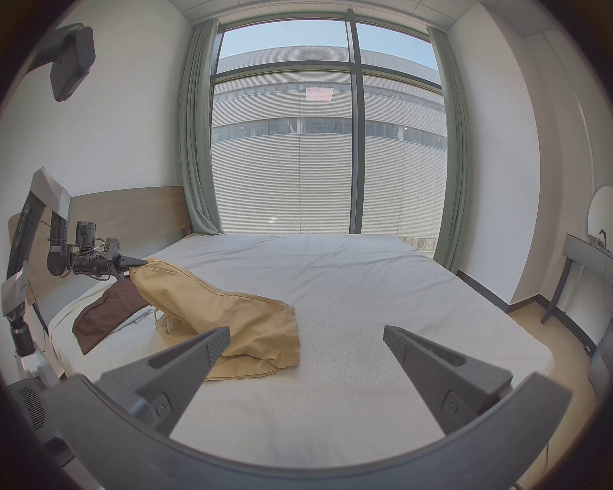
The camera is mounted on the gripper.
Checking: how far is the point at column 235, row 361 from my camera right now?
32 cm.
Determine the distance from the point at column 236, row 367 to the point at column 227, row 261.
65 cm.
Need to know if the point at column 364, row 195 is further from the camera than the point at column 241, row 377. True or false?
True.
